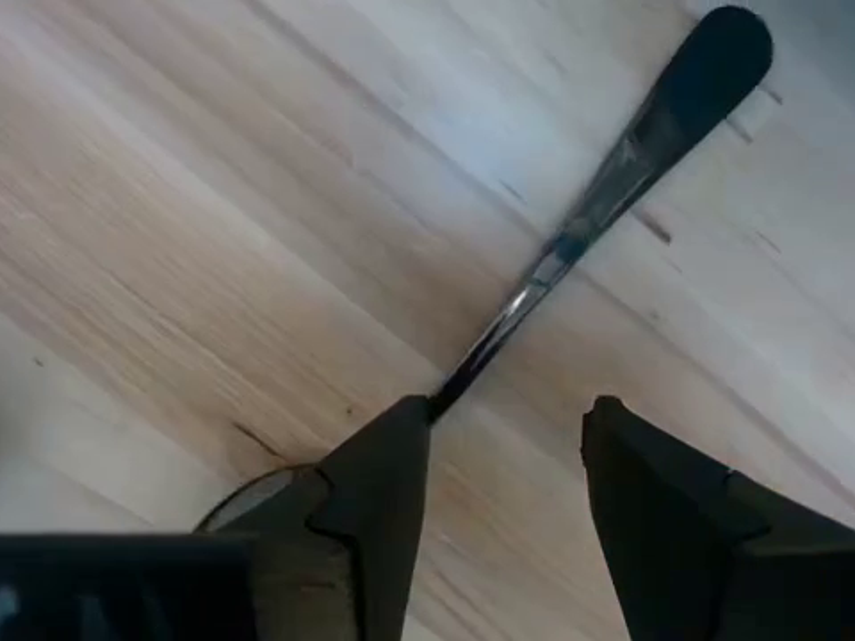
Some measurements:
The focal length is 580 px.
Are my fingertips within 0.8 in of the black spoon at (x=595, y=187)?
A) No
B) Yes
A)
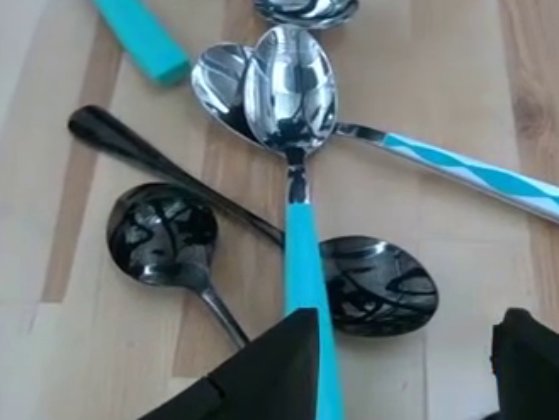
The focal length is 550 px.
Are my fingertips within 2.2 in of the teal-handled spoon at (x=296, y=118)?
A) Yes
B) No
B)
